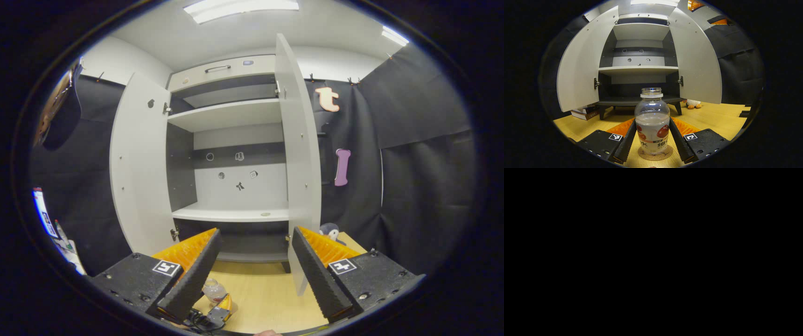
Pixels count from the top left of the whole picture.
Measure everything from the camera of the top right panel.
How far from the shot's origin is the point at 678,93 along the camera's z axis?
47.5cm

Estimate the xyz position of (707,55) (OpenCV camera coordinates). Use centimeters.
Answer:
(21.8, -13.5, 21.4)

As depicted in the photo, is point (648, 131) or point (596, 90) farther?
point (596, 90)

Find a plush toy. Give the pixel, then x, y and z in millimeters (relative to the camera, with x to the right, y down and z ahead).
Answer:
(693, 103), at (347, 182, 553)

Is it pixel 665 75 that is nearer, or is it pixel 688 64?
pixel 688 64

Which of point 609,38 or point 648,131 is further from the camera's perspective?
point 609,38

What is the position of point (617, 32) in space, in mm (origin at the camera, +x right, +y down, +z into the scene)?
(-347, -572, 487)

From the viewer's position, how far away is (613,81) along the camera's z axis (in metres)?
0.612

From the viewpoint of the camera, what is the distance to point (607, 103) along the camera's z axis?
0.348 m

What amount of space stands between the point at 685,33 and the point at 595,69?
549 mm

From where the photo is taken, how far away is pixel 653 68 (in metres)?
0.420

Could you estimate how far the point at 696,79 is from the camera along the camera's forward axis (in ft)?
0.995

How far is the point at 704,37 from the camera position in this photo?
197 mm

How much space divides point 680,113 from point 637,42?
84.8 centimetres

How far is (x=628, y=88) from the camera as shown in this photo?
654 millimetres

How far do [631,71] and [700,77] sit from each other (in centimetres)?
39.2

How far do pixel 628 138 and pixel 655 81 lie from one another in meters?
0.628

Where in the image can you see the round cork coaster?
(655,157)

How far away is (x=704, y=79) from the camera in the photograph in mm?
255

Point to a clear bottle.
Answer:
(652, 121)

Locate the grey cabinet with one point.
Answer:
[638,69]
